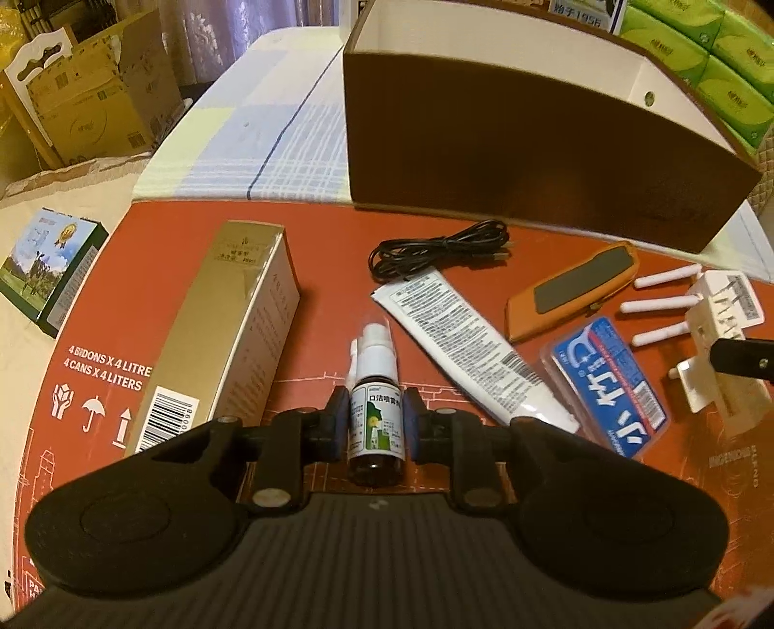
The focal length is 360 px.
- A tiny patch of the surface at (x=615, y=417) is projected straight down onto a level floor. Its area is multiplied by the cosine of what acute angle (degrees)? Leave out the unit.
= 1
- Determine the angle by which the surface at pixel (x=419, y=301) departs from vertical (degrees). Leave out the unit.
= 82
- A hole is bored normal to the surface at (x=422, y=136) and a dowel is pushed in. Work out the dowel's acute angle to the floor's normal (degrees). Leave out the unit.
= 90
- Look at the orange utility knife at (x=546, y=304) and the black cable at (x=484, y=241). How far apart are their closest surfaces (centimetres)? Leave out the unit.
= 3.1
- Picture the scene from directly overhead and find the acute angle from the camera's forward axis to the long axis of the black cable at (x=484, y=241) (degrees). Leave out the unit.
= 72
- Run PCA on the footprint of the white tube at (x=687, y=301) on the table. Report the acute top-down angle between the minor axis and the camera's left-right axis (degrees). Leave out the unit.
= 84
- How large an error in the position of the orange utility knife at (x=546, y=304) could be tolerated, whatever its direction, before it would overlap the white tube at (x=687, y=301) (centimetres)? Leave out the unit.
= 0.9
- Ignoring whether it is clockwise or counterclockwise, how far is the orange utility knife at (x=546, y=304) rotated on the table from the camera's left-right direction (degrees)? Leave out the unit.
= 27
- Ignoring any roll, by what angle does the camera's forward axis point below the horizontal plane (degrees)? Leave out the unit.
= 62
